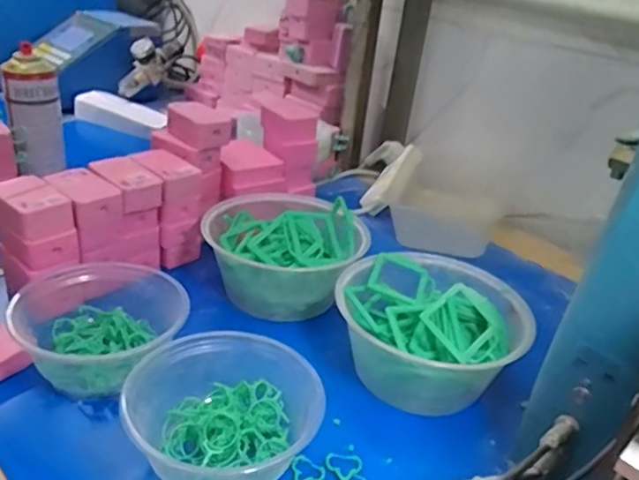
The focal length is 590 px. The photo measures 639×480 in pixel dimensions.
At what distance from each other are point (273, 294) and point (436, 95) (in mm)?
485

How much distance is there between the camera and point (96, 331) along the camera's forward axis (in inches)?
19.95

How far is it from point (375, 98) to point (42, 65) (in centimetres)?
46.8

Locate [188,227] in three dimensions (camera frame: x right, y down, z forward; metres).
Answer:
(-0.141, -0.014, 0.630)

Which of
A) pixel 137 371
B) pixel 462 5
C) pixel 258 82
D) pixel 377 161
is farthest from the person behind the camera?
pixel 258 82

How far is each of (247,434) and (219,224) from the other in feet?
0.864

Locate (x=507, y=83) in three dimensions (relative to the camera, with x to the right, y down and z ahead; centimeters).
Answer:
(25.8, -21.5, 80.5)

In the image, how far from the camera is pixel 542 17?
2.452ft

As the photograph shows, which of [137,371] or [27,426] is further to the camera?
[27,426]

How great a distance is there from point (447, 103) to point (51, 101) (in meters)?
0.553

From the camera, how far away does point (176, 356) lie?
446 millimetres

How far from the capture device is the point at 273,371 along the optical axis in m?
0.458

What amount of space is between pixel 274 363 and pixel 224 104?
2.494 feet

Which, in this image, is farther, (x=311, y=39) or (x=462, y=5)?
(x=311, y=39)

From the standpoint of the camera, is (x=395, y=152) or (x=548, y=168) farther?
(x=395, y=152)

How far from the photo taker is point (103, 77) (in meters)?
1.083

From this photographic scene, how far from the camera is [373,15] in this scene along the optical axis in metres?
0.852

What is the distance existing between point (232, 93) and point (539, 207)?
23.93 inches

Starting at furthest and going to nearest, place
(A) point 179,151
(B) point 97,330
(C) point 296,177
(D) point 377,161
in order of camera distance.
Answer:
(D) point 377,161 > (C) point 296,177 > (A) point 179,151 > (B) point 97,330

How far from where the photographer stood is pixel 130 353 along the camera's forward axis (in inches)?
16.87

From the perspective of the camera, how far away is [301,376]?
455mm

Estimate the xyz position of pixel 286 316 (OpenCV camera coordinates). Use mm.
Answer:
(-33, 75, 579)

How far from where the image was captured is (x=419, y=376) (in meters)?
0.474
